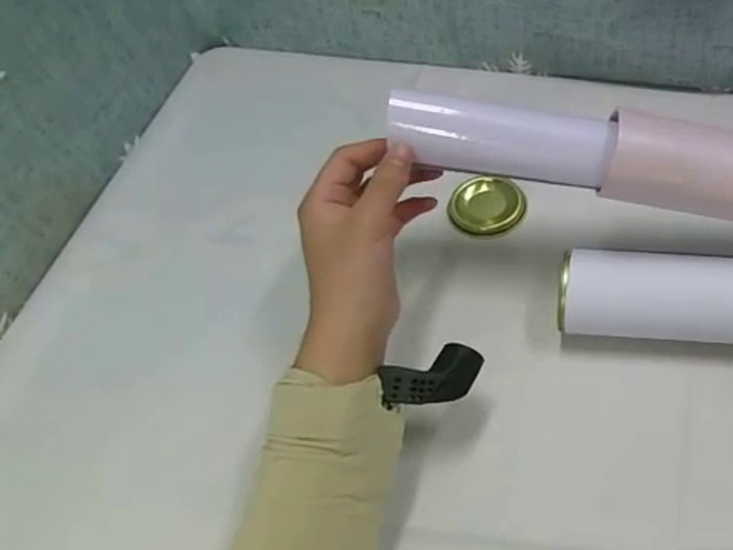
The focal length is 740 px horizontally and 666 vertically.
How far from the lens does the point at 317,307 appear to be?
46.4 centimetres

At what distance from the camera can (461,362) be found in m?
0.462

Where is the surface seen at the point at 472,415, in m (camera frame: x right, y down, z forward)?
(0.069, 0.105, 0.516)

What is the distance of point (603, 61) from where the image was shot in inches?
24.33

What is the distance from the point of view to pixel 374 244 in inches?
17.83

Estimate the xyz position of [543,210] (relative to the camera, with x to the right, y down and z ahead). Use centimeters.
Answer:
(13.2, -5.4, 58.1)

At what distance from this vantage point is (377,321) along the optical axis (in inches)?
18.01

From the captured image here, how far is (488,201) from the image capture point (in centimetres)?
59.1

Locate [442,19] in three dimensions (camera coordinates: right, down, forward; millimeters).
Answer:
(60, -250, 658)

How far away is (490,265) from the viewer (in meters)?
0.574

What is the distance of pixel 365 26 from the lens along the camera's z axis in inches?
27.25

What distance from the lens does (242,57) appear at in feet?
2.498
